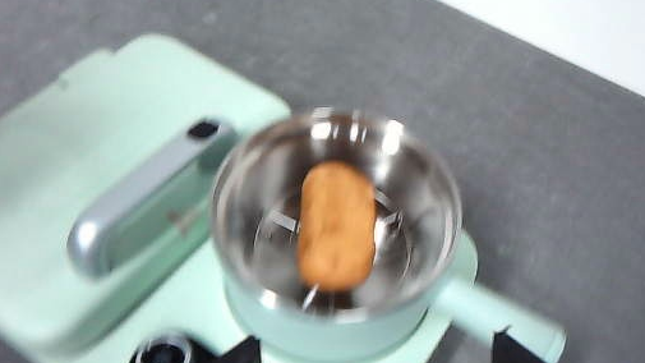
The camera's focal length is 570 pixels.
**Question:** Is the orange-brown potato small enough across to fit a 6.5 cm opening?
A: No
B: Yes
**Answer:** B

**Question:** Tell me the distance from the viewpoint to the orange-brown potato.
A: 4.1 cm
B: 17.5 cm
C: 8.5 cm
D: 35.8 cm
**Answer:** D

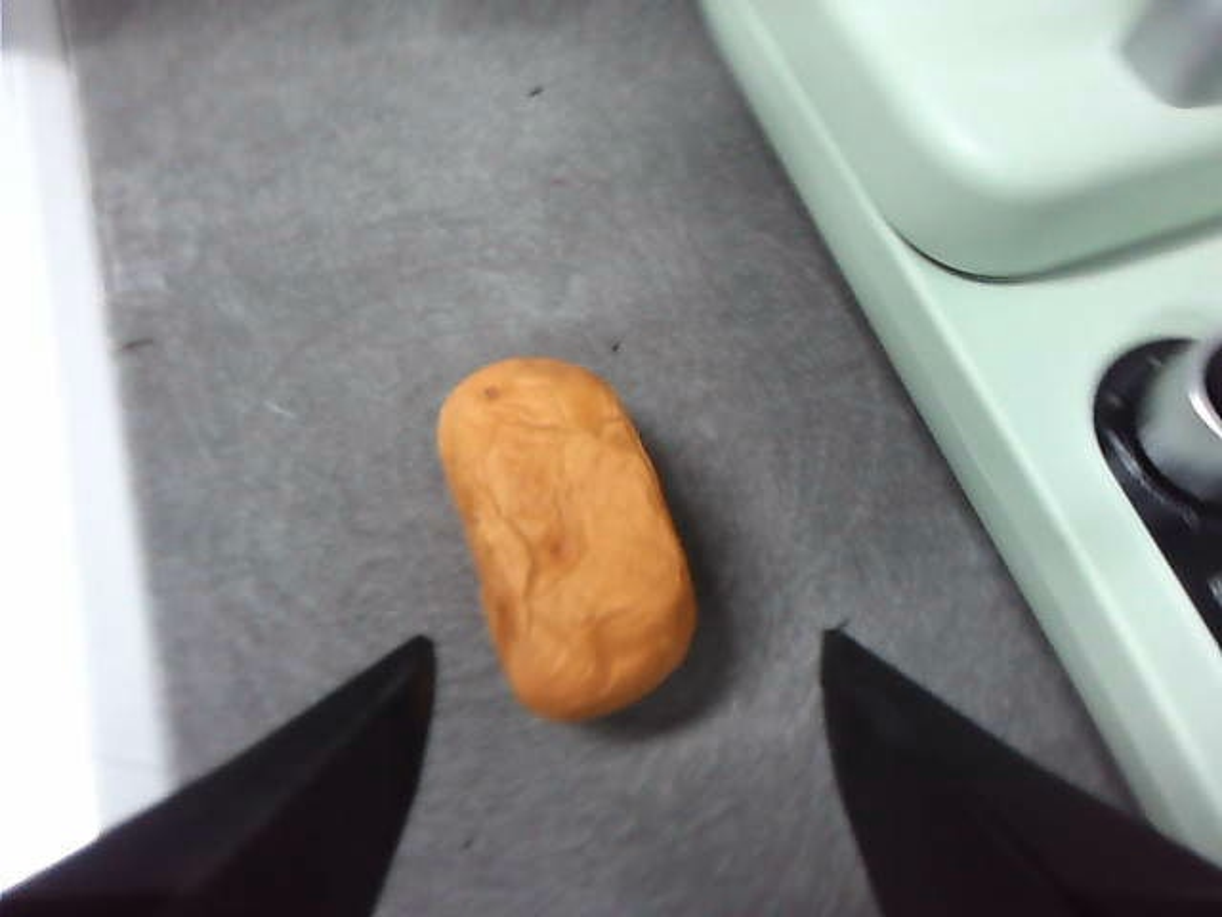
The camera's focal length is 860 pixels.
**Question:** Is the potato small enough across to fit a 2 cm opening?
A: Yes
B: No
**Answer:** B

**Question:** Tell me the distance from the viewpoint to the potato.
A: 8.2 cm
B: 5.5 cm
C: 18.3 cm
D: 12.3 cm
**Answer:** C

